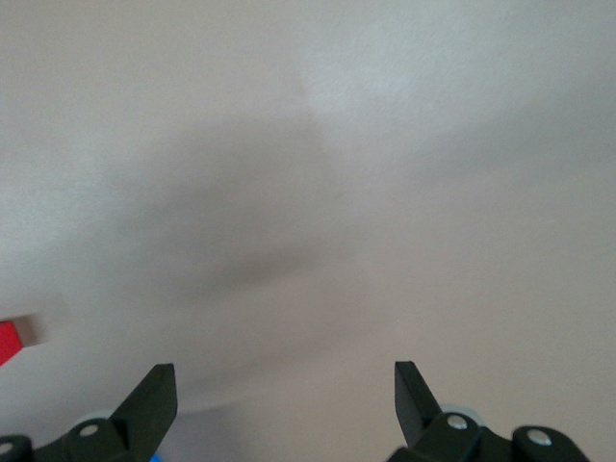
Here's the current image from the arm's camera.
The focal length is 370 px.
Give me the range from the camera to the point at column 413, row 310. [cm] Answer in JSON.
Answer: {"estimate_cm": 40.5}
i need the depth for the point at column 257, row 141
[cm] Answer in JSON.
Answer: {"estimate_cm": 34.8}
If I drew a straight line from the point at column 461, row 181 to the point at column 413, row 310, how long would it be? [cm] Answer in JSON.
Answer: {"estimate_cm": 14.6}
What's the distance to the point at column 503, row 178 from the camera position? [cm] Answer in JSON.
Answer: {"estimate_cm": 36.5}
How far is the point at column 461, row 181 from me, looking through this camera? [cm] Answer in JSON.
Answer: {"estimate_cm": 36.5}
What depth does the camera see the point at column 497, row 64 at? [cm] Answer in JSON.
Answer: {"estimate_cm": 33.4}
